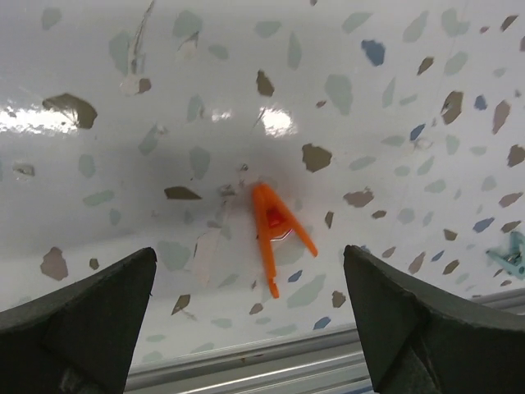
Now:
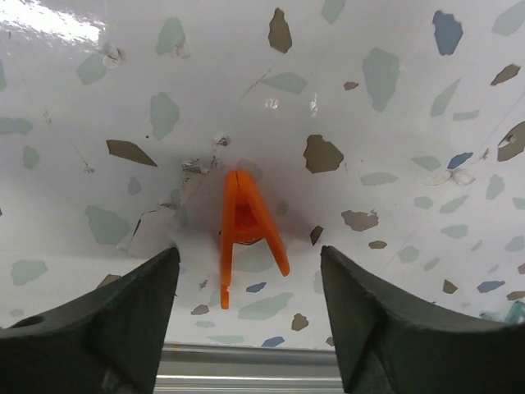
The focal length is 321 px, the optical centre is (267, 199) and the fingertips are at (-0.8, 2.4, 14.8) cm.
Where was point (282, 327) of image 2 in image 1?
[325, 307]
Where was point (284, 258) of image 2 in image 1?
[311, 243]
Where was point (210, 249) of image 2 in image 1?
[253, 253]
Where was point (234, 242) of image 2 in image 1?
[270, 240]
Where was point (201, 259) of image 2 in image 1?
[248, 263]
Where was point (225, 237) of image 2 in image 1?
[262, 239]
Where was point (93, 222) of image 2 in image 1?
[163, 255]
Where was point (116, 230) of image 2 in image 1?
[181, 256]
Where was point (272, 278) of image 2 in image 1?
[306, 264]
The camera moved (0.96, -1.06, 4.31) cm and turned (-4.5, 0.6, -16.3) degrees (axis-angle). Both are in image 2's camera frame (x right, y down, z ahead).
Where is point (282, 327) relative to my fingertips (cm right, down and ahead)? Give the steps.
Same point in image 1: (325, 307)
Lens distortion: small
Without the rotation = (325, 307) rotated by (4.5, -0.6, 16.3) degrees = (292, 291)
Shift in y = 291 - 327 = -36 px
Pixels from centre = 291 - 199 = 92 px
Depth = (focal length * move down - pixels from centre * move ahead) / shift = (321 * (-1.06) - 92 * 4.31) / (-36) = (-340.26 - 396.52) / (-36) = -736.78 / (-36) = 20.5 cm
Right of the camera = (x - centre x) * depth / focal length = (282 - 267) * 20.5 / 321 = 1.0 cm
Down from the camera = (y - centre y) * depth / focal length = (327 - 199) * 20.5 / 321 = 8.2 cm
From the fingertips = (right, down, depth) - fingertips = (1.0, 8.2, 20.5) - (-0.8, 2.4, 14.8) = (1.8, 5.8, 5.7) cm
Is that point where the fingertips would close? no
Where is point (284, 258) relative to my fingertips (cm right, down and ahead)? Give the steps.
Same point in image 1: (311, 243)
Lens distortion: small
Without the rotation = (311, 243) rotated by (4.5, -0.6, 16.3) degrees = (297, 228)
Shift in y = 228 - 258 = -30 px
Pixels from centre = 228 - 199 = 29 px
Depth = (focal length * move down - pixels from centre * move ahead) / shift = (321 * (-1.06) - 29 * 4.31) / (-30) = (-340.26 - 124.99) / (-30) = -465.25 / (-30) = 15.5 cm
Right of the camera = (x - centre x) * depth / focal length = (284 - 267) * 15.5 / 321 = 0.8 cm
Down from the camera = (y - centre y) * depth / focal length = (258 - 199) * 15.5 / 321 = 2.8 cm
From the fingertips = (right, down, depth) - fingertips = (0.8, 2.8, 15.5) - (-0.8, 2.4, 14.8) = (1.6, 0.4, 0.7) cm
Is that point where the fingertips would close? yes
